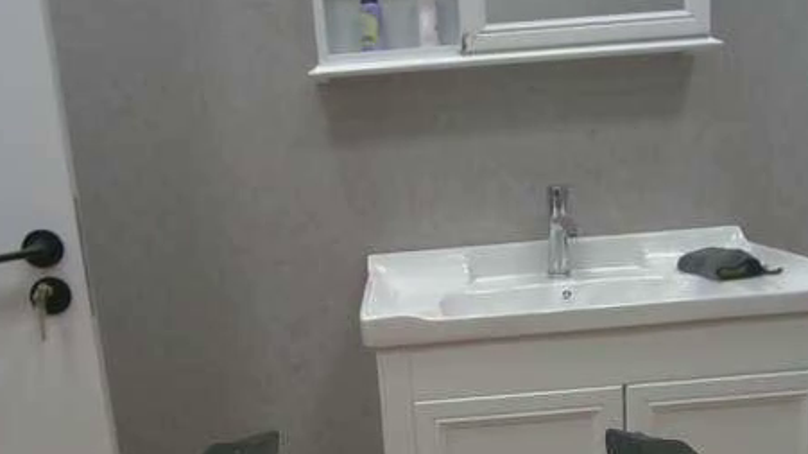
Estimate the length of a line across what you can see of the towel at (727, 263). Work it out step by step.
True size ~ 15.6 cm
Opposite edges: (678, 263), (760, 263)
Apparent size = 760 - 678 = 82 px
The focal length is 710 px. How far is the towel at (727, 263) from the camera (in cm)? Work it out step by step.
Distance from the camera = focal length * true size / apparent size = 710 * 15.6 / 82 = 135.1 cm
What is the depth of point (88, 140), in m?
1.452
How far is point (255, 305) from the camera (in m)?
1.530
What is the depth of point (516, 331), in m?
1.072
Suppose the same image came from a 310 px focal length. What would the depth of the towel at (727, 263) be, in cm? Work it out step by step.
Distance from the camera = focal length * true size / apparent size = 310 * 15.6 / 82 = 59.0 cm
